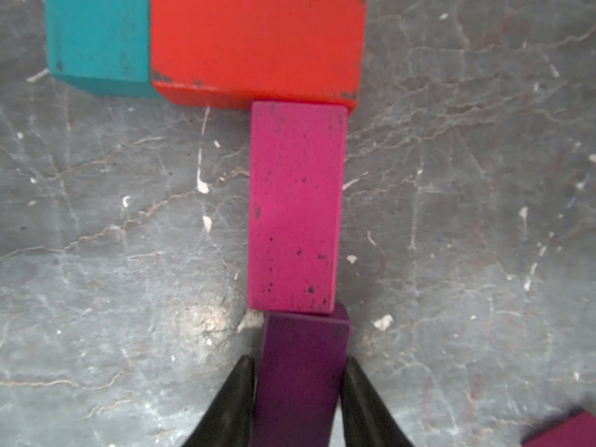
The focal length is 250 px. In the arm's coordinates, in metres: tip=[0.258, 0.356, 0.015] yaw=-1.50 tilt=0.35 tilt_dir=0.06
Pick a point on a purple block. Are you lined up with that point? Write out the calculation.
Purple block: pixel (301, 379)
Where the gripper would land: (302, 366)
Gap right in the image ≈ 0.000 m
Gap up in the image ≈ 0.004 m
Image right, in the arm's axes = (cos(yaw), sin(yaw)) = (cos(-1.50), sin(-1.50)) = (0.071, -0.997)
Image up, in the arm's axes = (-sin(yaw), cos(yaw)) = (0.997, 0.071)
Move = gap right * image right + gap up * image up = 0.000 * (0.071, -0.997) + 0.004 * (0.997, 0.071) = (0.004, 0.000) m
Goal = tip + move = (0.258, 0.356) + (0.004, 0.000) = (0.262, 0.356) m
Length of the move = sqrt(0.004^2 + 0.000^2) = 0.004 m
Lined up (within 0.02 m)? 0.004 < 0.02, so yes
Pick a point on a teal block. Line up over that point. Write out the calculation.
Teal block: pixel (98, 42)
Where the gripper would land: (302, 366)
Gap right in the image ≈ -0.056 m
Gap up in the image ≈ 0.099 m
Image right, in the arm's axes = (cos(yaw), sin(yaw)) = (cos(-1.50), sin(-1.50)) = (0.071, -0.997)
Image up, in the arm's axes = (-sin(yaw), cos(yaw)) = (0.997, 0.071)
Move = gap right * image right + gap up * image up = -0.056 * (0.071, -0.997) + 0.099 * (0.997, 0.071) = (0.095, 0.063) m
Goal = tip + move = (0.258, 0.356) + (0.095, 0.063) = (0.353, 0.419) m
Length of the move = sqrt(0.095^2 + 0.063^2) = 0.114 m
Lined up before the move (within 0.02 m)? 0.114 >= 0.02, so no
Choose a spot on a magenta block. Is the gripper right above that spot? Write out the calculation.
Magenta block: pixel (296, 205)
Where the gripper would land: (302, 366)
Gap right in the image ≈ -0.002 m
Gap up in the image ≈ 0.057 m
Image right, in the arm's axes = (cos(yaw), sin(yaw)) = (cos(-1.50), sin(-1.50)) = (0.071, -0.997)
Image up, in the arm's axes = (-sin(yaw), cos(yaw)) = (0.997, 0.071)
Move = gap right * image right + gap up * image up = -0.002 * (0.071, -0.997) + 0.057 * (0.997, 0.071) = (0.057, 0.006) m
Goal = tip + move = (0.258, 0.356) + (0.057, 0.006) = (0.315, 0.362) m
Length of the move = sqrt(0.057^2 + 0.006^2) = 0.057 m
Lined up (within 0.02 m)? 0.057 >= 0.02, so no
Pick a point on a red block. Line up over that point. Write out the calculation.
Red block: pixel (258, 50)
Where the gripper would land: (302, 366)
Gap right in the image ≈ -0.013 m
Gap up in the image ≈ 0.097 m
Image right, in the arm's axes = (cos(yaw), sin(yaw)) = (cos(-1.50), sin(-1.50)) = (0.071, -0.997)
Image up, in the arm's axes = (-sin(yaw), cos(yaw)) = (0.997, 0.071)
Move = gap right * image right + gap up * image up = -0.013 * (0.071, -0.997) + 0.097 * (0.997, 0.071) = (0.096, 0.020) m
Goal = tip + move = (0.258, 0.356) + (0.096, 0.020) = (0.354, 0.376) m
Length of the move = sqrt(0.096^2 + 0.020^2) = 0.098 m
Lined up before the move (within 0.02 m)? 0.098 >= 0.02, so no
